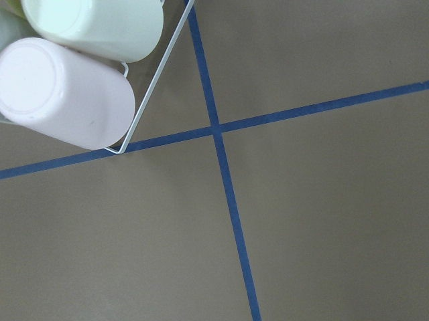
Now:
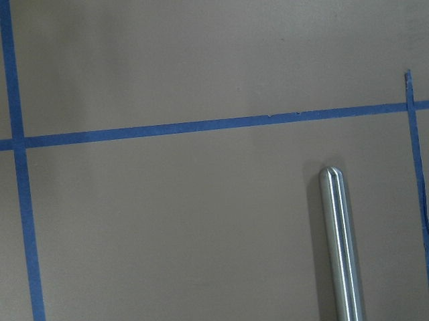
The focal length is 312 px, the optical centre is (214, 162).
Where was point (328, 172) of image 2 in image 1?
out of view
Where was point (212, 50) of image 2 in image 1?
[363, 31]
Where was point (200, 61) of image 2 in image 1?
[353, 43]
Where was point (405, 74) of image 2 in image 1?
out of view
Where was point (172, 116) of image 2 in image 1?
[334, 94]
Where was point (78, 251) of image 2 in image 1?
[269, 211]
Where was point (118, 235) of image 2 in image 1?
[299, 196]
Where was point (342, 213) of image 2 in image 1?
out of view
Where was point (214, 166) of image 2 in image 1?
[374, 133]
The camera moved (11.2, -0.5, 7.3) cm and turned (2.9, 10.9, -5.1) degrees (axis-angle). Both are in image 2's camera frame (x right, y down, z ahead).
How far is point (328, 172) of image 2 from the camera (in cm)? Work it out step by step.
Same point in image 1: out of view, so can't triangulate
Depth ≈ 31.6 cm
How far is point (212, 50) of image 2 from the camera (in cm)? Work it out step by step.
Same point in image 1: (363, 31)
Lens distortion: small
Without the rotation = (363, 31) rotated by (-2.9, -10.9, 5.1) degrees = (303, 68)
Disparity in x = 303 - 212 = 91 px
Pixels from centre = 303 - 214 = 89 px
Depth = (focal length * move right - pixels from centre * move ahead) / disparity = (312 * 11.2 - 89 * 7.3) / 91 = (3494.4 - 649.7) / 91 = 2844.7 / 91 = 31.3 cm
